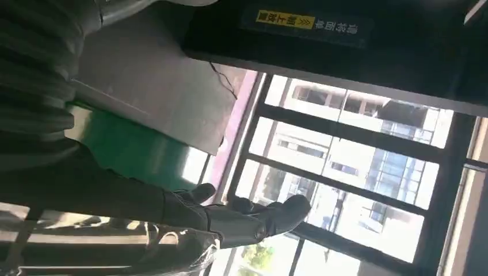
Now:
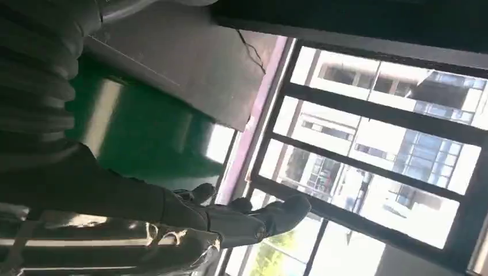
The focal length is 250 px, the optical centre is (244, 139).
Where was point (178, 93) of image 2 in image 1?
[148, 121]
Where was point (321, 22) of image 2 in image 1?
[283, 58]
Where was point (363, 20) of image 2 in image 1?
[319, 59]
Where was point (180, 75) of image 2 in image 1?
[150, 104]
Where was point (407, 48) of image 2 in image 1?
[358, 84]
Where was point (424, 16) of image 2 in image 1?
[370, 58]
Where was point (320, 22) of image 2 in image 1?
[282, 58]
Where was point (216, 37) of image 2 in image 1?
[187, 68]
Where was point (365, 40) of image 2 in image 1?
[321, 76]
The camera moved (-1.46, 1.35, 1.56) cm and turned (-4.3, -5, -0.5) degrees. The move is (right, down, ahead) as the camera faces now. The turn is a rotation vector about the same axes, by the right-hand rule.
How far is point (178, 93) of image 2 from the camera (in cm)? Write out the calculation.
Match in image 1: (148, 121)
Lens distortion: small
Corrected for the turn = (148, 121) rotated by (4.3, 5, 0.5) degrees = (172, 102)
Disparity in y = 102 - 93 = 9 px, too small to triangulate
Estimated depth ≈ 40.0 cm
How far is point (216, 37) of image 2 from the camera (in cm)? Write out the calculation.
Match in image 1: (187, 68)
Lens distortion: small
Corrected for the turn = (187, 68) rotated by (4.3, 5, 0.5) degrees = (209, 48)
Disparity in y = 48 - 37 = 11 px
Pixels from centre = 48 - 139 = -91 px
Depth = (focal length × move down - pixels from centre × move ahead) / disparity = (250 × 1.35 - (-91) × 1.56) / 11 = (337.5 - (-141.96)) / 11 = 479.46 / 11 = 43.6 cm
